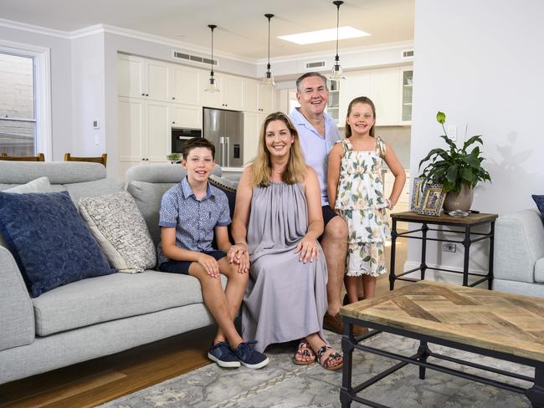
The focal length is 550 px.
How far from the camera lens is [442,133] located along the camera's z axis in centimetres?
412

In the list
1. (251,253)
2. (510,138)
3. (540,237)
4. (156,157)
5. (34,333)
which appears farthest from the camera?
(156,157)

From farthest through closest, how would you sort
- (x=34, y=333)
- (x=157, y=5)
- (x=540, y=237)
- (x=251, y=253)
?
1. (x=157, y=5)
2. (x=540, y=237)
3. (x=251, y=253)
4. (x=34, y=333)

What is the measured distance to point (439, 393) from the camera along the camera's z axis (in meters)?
2.17

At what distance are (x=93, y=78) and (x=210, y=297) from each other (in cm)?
532

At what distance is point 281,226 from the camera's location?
278cm

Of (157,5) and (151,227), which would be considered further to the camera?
(157,5)

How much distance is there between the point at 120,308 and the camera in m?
2.22

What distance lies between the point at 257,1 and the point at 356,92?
3.08 meters

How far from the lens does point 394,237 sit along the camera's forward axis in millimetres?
3834

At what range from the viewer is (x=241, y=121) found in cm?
884

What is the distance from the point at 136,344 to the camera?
90.9 inches

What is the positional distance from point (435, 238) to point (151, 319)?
2.53 meters

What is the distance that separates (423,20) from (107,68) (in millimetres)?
4236

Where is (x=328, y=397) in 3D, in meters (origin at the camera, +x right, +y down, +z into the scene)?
(0.22, 0.75, 2.13)

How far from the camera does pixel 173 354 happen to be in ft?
8.67

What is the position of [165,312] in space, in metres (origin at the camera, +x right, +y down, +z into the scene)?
(-0.47, 0.48, 2.42)

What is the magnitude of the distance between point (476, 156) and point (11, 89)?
5813 millimetres

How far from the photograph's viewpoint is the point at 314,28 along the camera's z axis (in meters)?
6.85

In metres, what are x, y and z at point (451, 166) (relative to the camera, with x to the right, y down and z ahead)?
(1.17, -0.24, 3.58)

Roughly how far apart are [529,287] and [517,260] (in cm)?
16

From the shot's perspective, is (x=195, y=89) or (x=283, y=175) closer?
(x=283, y=175)

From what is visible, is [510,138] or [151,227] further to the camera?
[510,138]
